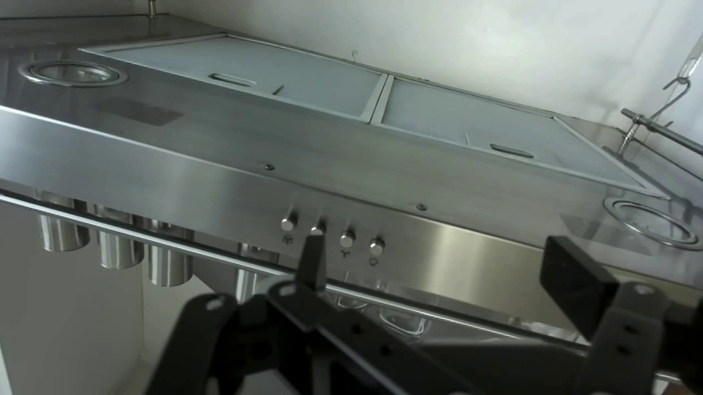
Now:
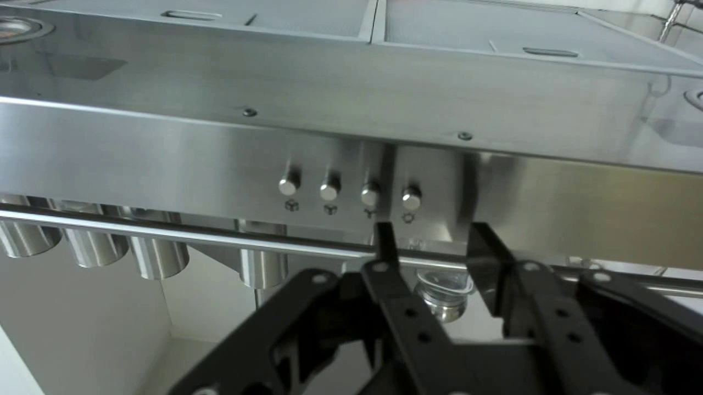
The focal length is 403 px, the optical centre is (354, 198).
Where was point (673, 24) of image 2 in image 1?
[631, 140]
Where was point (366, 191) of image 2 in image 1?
[344, 236]
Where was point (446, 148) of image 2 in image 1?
[406, 214]
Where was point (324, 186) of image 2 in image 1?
[314, 228]
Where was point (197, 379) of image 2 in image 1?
on the gripper
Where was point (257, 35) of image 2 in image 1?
[283, 105]
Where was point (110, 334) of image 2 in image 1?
[85, 346]
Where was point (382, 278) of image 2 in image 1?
on the gripper
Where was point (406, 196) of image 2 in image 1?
[373, 244]
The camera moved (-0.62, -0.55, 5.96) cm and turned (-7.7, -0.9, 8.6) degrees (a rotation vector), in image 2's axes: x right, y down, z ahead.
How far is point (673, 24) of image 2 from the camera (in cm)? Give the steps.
In image 1: (631, 140)
Lens distortion: small
With the camera's turn undone = (631, 140) rotated by (7.7, 0.9, -8.6) degrees = (634, 39)
Shift in x = 634 - 673 = -39 px
Pixels from centre = 634 - 354 = 280 px
Depth = (focal length * move right - pixels from centre * move ahead) / shift = (403 * (-0.62) - 280 * 5.96) / (-39) = (-249.86 - 1668.8) / (-39) = -1918.66 / (-39) = 49.2 cm
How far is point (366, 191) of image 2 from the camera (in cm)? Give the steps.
In image 1: (344, 236)
Lens distortion: small
With the camera's turn undone = (344, 236) rotated by (7.7, 0.9, -8.6) degrees = (352, 183)
Shift in x = 352 - 366 = -14 px
Pixels from centre = 352 - 354 = -2 px
Depth = (focal length * move right - pixels from centre * move ahead) / shift = (403 * (-0.62) - (-2) * 5.96) / (-14) = (-249.86 - (-11.92)) / (-14) = -237.94 / (-14) = 17.0 cm
